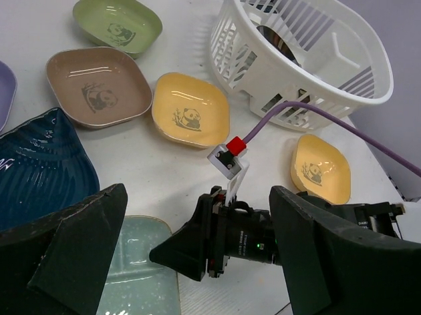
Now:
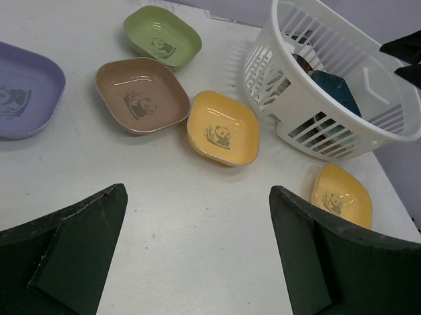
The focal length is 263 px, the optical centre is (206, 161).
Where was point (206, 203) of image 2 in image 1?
[185, 189]
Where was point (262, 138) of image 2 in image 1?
[236, 116]
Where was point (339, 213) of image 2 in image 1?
[319, 182]
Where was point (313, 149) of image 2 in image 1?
[287, 121]
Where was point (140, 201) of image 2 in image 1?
hidden
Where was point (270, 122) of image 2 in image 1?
[242, 98]
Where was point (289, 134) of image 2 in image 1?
[263, 108]
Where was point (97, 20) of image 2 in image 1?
[43, 7]
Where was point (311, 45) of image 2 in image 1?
[278, 12]
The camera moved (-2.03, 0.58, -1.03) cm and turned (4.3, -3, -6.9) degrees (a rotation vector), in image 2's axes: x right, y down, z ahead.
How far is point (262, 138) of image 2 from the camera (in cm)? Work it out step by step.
In image 1: (236, 116)
Lens distortion: small
Without the rotation = (236, 116) rotated by (-4.3, 3, 6.9) degrees = (254, 141)
Parallax in x = 254 − 262 = -8 px, too small to triangulate
Estimated depth ≈ 55.5 cm
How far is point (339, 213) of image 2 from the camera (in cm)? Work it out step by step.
In image 1: (319, 182)
Lens distortion: small
Without the rotation = (319, 182) rotated by (-4.3, 3, 6.9) degrees = (332, 218)
Parallax in x = 332 − 339 = -7 px, too small to triangulate
Estimated depth ≈ 55.5 cm
